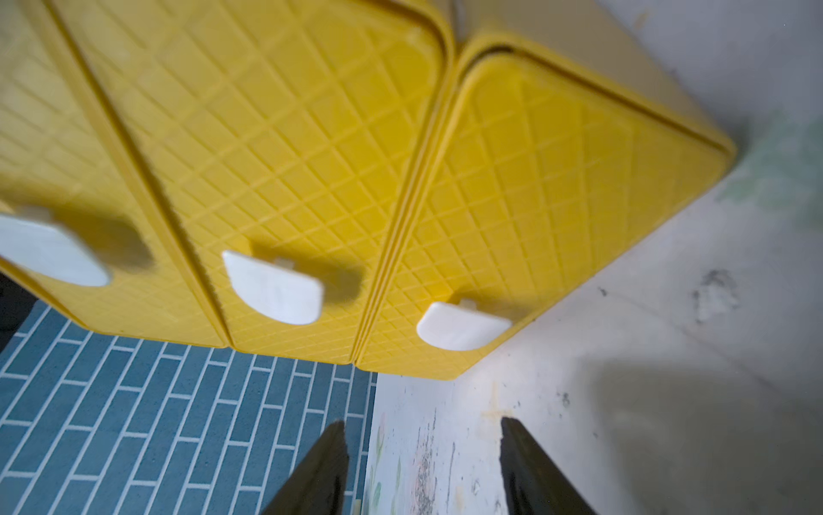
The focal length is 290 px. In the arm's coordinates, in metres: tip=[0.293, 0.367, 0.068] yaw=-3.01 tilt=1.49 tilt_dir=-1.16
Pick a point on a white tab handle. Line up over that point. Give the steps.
White tab handle: at (274, 287)
Going straight down, the gripper lands at: (569, 451)
Error right in the picture ≈ 0.012 m (measured in the arm's xy plane; from this camera angle, the point appears left of the landing spot)
Error up in the picture ≈ 0.035 m
Picture right, in the arm's axes = (cos(yaw), sin(yaw)) = (cos(-3.01), sin(-3.01)) = (-0.991, -0.131)
Picture up, in the arm's axes = (-sin(yaw), cos(yaw)) = (0.131, -0.991)
Move = error right × picture right + error up × picture up = 0.012 × (-0.991, -0.131) + 0.035 × (0.131, -0.991) = (-0.007, -0.036) m
Goal = tip + move = (0.293, 0.367) + (-0.007, -0.036) = (0.286, 0.331) m
Distance to move = √((-0.007)² + (-0.036)²) = 0.037 m
Lined up to begin with (within 0.02 m)? 0.037 ≥ 0.02, so no
